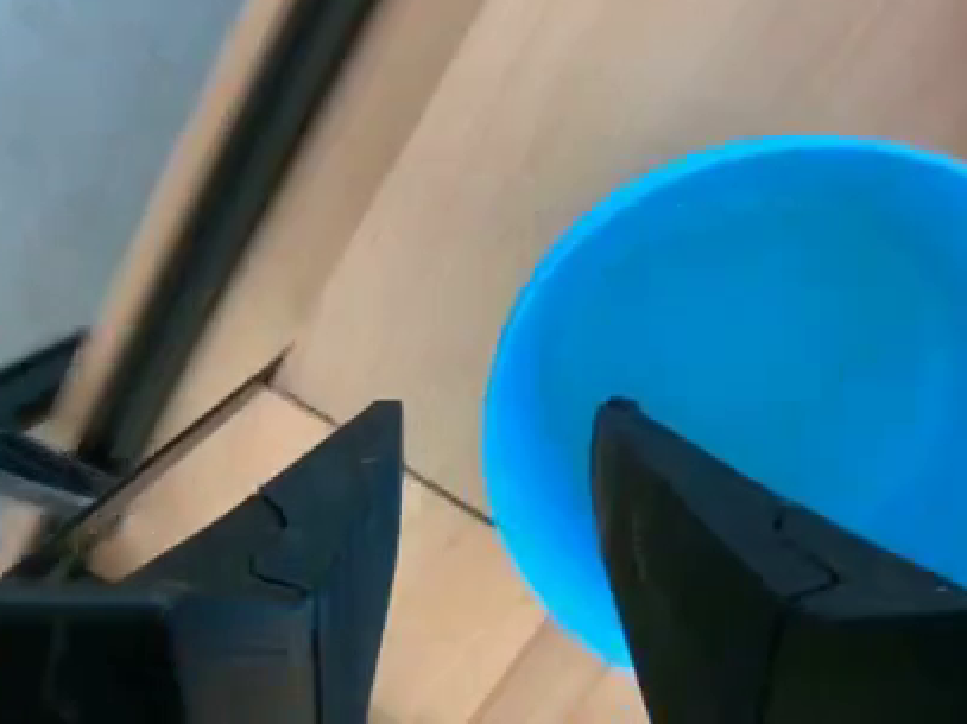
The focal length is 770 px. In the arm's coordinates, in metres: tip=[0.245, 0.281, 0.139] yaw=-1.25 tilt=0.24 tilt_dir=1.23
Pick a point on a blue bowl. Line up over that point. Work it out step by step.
Blue bowl: at (844, 309)
Where the gripper would land: (537, 301)
Error right in the image ≈ 0.068 m
Error up in the image ≈ 0.006 m
Image right, in the arm's axes = (cos(yaw), sin(yaw)) = (cos(-1.25), sin(-1.25)) = (0.315, -0.949)
Image up, in the arm's axes = (-sin(yaw), cos(yaw)) = (0.949, 0.315)
Move = error right * image right + error up * image up = 0.068 * (0.315, -0.949) + 0.006 * (0.949, 0.315) = (0.027, -0.063) m
Target = tip + move = (0.245, 0.281) + (0.027, -0.063) = (0.272, 0.218) m
Distance to move = sqrt(0.027^2 + (-0.063)^2) = 0.069 m
Lined up already (within 0.02 m)? 0.069 >= 0.02, so no
